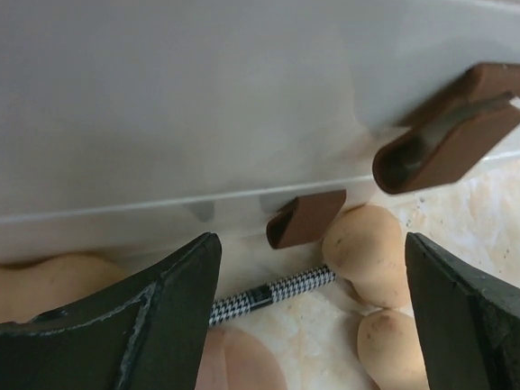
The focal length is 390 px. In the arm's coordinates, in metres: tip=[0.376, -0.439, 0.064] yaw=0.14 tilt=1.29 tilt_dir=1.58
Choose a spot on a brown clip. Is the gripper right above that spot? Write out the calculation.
Brown clip: at (297, 227)
Going straight down, the gripper lands at: (311, 244)
Offset right in the picture ≈ -0.005 m
Offset up in the picture ≈ 0.008 m
Picture right, in the arm's axes = (cos(yaw), sin(yaw)) = (cos(0.14), sin(0.14)) = (0.990, 0.140)
Picture up, in the arm's axes = (-sin(yaw), cos(yaw)) = (-0.140, 0.990)
Move = offset right × picture right + offset up × picture up = -0.005 × (0.990, 0.140) + 0.008 × (-0.140, 0.990) = (-0.006, 0.007) m
New position = tip + move = (0.376, -0.439) + (-0.006, 0.007) = (0.370, -0.432) m
Distance to move = √((-0.006)² + 0.007²) = 0.009 m
Lined up (within 0.02 m)? 0.009 < 0.02, so yes
